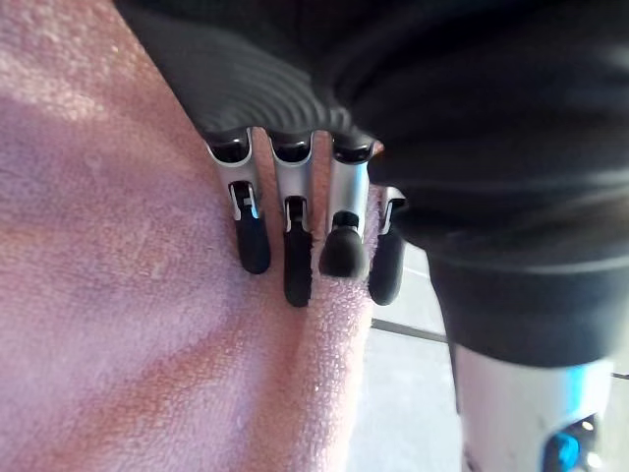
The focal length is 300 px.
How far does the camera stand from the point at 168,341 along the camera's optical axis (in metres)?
0.115

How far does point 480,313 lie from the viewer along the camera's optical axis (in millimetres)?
60

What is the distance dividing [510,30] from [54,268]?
0.479 ft

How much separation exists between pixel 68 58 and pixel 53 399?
12.8 cm

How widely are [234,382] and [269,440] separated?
0.026 meters

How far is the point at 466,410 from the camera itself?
7.8 cm

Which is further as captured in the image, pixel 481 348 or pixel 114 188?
pixel 114 188

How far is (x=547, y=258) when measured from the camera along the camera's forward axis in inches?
1.86

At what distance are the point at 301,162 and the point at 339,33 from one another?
0.062m

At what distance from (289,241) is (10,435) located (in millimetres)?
108

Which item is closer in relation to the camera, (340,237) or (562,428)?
(562,428)

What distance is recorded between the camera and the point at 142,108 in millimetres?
128

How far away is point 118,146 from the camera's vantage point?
12.1 cm

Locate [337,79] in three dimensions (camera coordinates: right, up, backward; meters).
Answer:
(0.003, 0.033, -0.058)

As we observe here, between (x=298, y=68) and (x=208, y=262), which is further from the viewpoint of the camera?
(x=208, y=262)

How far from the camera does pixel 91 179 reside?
4.58 inches

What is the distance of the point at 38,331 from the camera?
0.325 feet

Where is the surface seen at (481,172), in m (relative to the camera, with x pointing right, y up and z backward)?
(0.026, 0.012, -0.047)

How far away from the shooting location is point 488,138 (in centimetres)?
4.7

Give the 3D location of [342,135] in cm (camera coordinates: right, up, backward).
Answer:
(0.6, 3.4, -8.9)

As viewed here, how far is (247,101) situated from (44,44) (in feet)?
0.351
